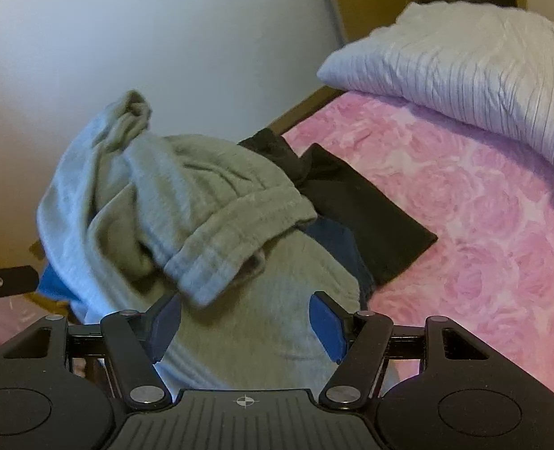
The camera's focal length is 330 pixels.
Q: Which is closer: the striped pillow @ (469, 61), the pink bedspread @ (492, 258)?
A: the pink bedspread
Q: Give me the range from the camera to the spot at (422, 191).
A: approximately 52.0 cm
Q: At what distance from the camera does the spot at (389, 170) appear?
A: approximately 56.7 cm
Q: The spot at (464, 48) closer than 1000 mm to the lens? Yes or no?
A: yes
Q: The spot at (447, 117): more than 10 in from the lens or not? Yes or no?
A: yes
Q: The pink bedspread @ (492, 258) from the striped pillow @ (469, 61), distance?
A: approximately 37.3 cm
